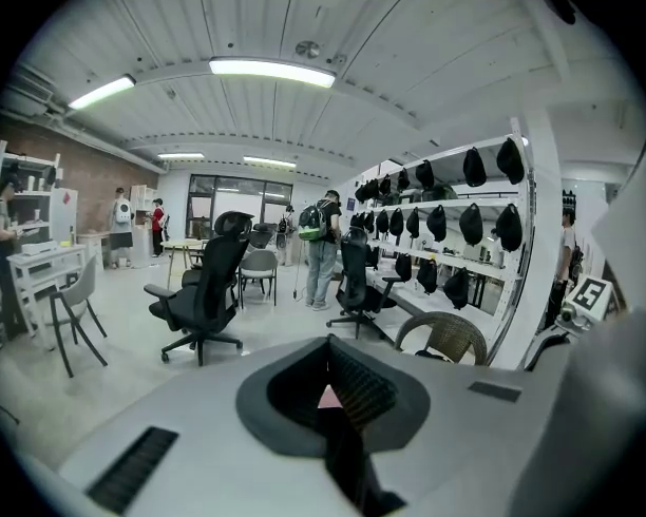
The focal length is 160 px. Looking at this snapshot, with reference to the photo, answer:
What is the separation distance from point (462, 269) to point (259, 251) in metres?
1.875

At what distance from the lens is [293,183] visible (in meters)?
4.366

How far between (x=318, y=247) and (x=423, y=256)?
1225mm

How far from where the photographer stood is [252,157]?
9.996 feet

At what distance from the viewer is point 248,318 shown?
1.685 meters

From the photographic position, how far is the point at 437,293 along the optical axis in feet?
4.552

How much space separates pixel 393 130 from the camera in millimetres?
2050

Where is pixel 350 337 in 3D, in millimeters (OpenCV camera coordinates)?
(304, 860, 1617)

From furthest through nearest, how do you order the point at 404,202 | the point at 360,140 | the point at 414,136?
the point at 360,140 > the point at 414,136 > the point at 404,202

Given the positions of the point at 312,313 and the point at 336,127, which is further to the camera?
the point at 336,127

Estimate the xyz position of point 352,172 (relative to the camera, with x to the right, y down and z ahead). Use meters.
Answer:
(0.772, -2.311, 3.936)

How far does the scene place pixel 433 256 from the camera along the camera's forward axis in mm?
1080

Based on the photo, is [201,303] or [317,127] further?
[317,127]

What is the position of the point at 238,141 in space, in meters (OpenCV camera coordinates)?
(-1.796, -2.471, 2.703)

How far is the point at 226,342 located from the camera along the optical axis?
1.144 m

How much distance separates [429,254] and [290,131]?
3125 mm

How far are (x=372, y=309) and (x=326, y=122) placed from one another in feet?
9.491

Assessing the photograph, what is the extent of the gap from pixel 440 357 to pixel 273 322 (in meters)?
1.606

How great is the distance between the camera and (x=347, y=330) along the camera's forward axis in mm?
1726

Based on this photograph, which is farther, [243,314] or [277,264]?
[277,264]

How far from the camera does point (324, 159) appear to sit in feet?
10.924

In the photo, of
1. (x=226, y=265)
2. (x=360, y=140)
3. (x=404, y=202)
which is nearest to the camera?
(x=226, y=265)

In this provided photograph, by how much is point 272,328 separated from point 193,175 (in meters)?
5.020
